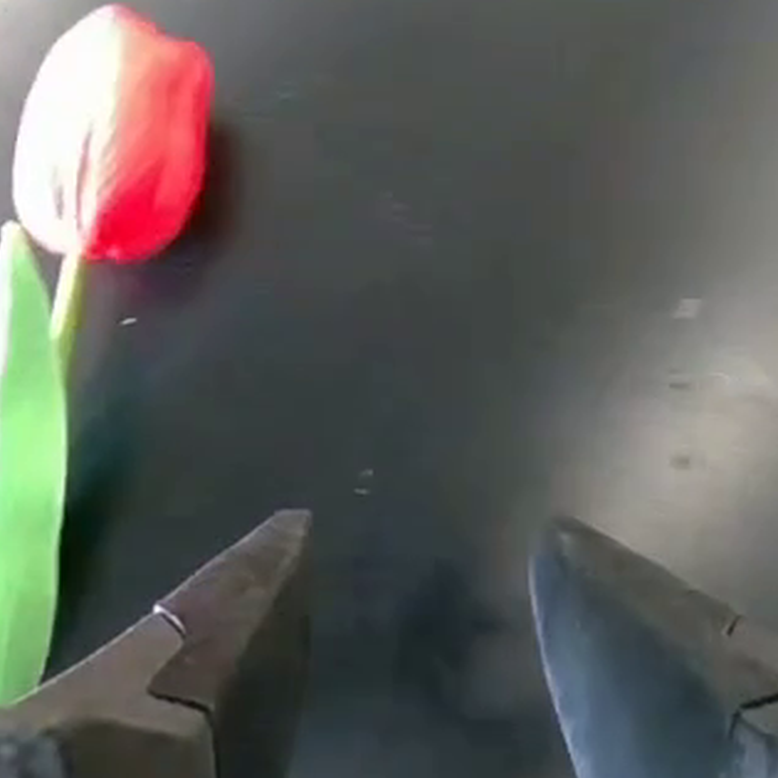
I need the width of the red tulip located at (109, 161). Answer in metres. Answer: 0.033 metres
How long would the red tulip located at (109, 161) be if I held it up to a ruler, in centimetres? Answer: Approximately 4.7 centimetres.
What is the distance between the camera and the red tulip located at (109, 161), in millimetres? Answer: Its depth is about 143 millimetres.
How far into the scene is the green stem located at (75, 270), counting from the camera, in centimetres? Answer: The green stem located at (75, 270) sits about 15.6 centimetres away.
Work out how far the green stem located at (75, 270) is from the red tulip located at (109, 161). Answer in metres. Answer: About 0.024 metres, straight-line.
